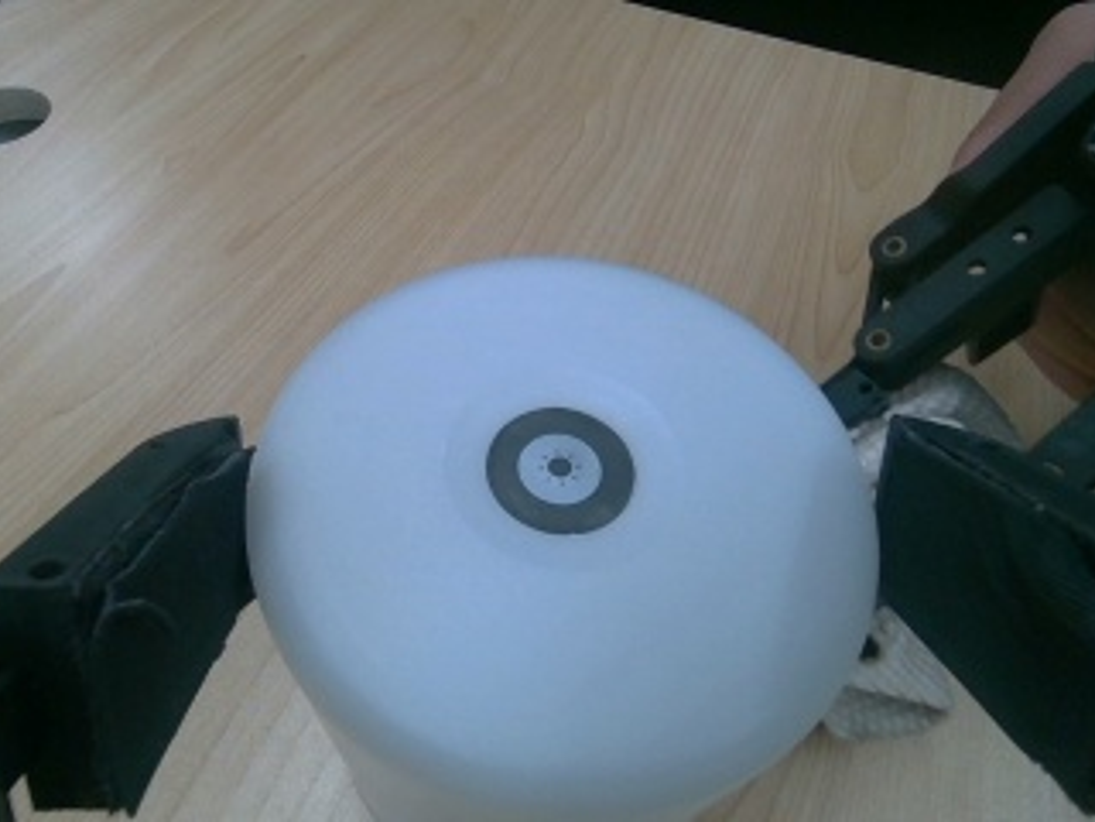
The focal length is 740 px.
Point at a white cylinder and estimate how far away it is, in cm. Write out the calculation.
Position in the image: (562, 536)
Edge pixels: (251, 541), (874, 541)
Span in the image = 874 - 251 = 623 px
Real span ≈ 7.1 cm
Distance = focal length * real span / span in the image = 740 * 7.1 / 623 = 8.4 cm
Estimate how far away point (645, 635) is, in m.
0.075
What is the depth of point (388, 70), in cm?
37.4
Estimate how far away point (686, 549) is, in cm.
7.9
